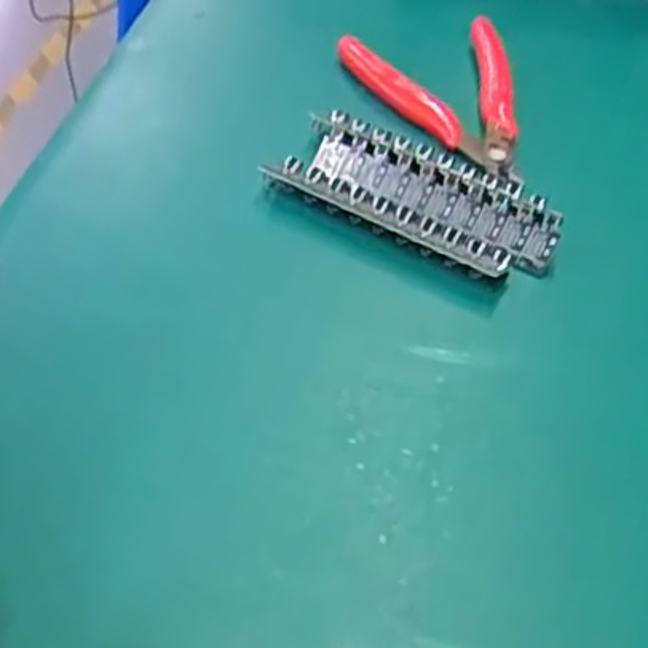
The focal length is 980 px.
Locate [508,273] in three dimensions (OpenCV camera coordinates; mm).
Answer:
(71, -18, 387)

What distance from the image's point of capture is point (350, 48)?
0.488 meters

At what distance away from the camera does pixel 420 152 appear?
426 millimetres

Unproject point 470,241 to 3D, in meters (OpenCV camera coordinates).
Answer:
(0.057, -0.031, 0.393)

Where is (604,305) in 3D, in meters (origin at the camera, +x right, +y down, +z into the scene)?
(0.109, -0.006, 0.389)

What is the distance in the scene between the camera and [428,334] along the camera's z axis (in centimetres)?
36.1

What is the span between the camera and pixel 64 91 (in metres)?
1.866

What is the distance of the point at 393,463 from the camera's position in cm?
31.3

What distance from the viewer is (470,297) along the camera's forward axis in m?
0.379

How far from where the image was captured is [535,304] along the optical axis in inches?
14.96

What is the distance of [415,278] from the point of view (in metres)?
0.386

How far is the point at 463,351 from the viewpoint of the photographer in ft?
1.166
